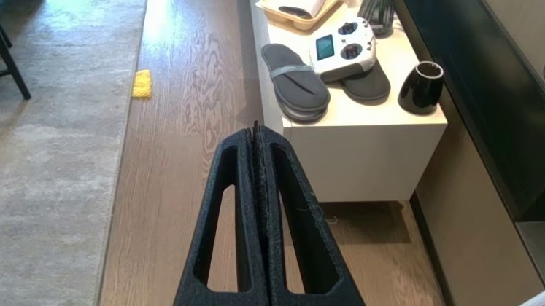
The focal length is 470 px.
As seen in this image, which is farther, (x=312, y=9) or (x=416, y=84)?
(x=312, y=9)

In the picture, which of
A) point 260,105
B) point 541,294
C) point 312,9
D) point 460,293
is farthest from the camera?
point 260,105

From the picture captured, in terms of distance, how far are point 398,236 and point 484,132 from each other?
0.412 m

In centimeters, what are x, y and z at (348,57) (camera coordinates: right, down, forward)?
(17.8, -23.5, 118.1)

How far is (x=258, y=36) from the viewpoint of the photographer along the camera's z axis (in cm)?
155.1

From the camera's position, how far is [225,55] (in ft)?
6.248

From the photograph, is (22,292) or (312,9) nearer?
(22,292)

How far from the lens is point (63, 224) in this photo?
4.254ft

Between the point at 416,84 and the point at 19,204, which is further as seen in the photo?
the point at 19,204

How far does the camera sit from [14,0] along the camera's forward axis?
2066 mm

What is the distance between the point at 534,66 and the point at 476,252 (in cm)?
43.4

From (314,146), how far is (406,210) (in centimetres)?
47.5

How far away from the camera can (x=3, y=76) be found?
1546mm

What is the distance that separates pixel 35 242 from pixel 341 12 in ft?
3.627

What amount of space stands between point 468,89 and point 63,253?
113.4 centimetres

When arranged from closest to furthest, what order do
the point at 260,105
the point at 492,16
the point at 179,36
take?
the point at 492,16 < the point at 260,105 < the point at 179,36

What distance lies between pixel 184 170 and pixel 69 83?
62.9 cm

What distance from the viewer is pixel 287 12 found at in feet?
4.320

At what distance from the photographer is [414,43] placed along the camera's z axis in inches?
57.24

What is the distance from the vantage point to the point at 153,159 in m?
1.495

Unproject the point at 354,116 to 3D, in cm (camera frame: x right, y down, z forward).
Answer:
(18.5, -8.6, 112.8)

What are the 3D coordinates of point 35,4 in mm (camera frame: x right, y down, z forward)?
(-1103, -691, 2049)

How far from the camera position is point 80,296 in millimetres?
1156
